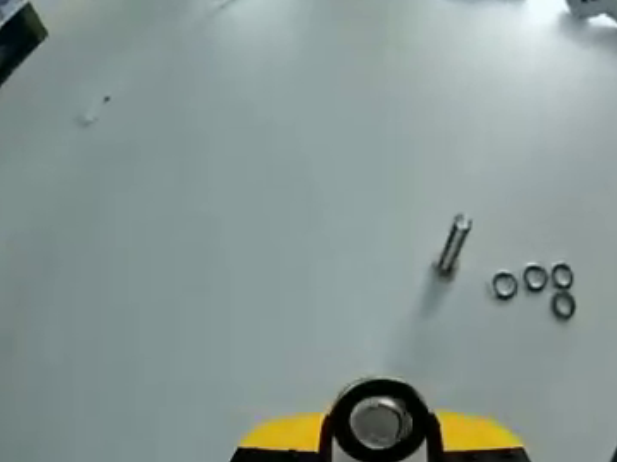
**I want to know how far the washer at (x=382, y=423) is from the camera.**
0.108m

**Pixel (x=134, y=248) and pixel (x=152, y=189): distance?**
0.053m

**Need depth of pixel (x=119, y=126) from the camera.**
0.344m

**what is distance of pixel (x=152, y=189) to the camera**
0.288m

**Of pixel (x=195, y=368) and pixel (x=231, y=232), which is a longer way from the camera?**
pixel (x=231, y=232)

